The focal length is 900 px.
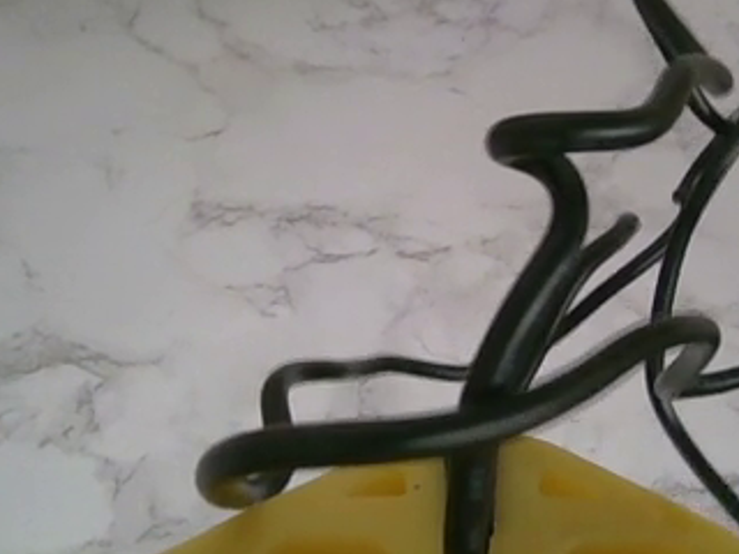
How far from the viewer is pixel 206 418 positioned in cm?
36.2

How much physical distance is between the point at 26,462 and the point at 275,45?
21.9cm

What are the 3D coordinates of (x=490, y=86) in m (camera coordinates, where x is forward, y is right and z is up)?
(0.489, 0.067, 0.105)

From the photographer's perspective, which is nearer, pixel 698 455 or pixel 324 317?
pixel 324 317

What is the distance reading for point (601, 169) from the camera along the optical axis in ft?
1.649

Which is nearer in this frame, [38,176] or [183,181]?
[38,176]

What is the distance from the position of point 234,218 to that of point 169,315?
0.053 m

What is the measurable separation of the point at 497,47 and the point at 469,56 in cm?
2.4

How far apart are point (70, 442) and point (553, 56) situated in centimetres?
33.8

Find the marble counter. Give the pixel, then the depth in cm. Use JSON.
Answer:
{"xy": [77, 241], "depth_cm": 36.6}

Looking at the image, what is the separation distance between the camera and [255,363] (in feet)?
1.241

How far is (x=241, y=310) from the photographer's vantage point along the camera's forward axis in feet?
1.260

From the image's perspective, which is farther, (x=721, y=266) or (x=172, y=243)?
(x=721, y=266)

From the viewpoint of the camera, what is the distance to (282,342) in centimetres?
38.6

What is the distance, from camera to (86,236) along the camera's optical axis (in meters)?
0.368

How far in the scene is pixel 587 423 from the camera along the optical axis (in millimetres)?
436

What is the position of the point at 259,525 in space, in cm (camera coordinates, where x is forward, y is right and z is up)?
(7.7, -0.9, -2.0)

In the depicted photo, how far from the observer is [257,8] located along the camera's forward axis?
44.1 centimetres
